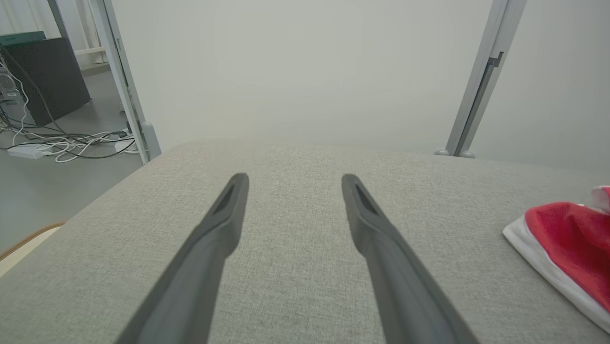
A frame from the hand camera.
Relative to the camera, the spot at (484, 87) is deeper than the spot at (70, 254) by 35.9 cm.
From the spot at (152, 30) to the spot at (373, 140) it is 72.0 cm.
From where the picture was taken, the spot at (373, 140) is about 72.0 cm away.
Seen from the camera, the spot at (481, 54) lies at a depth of 55.3 cm.
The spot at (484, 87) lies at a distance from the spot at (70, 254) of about 82.9 cm.
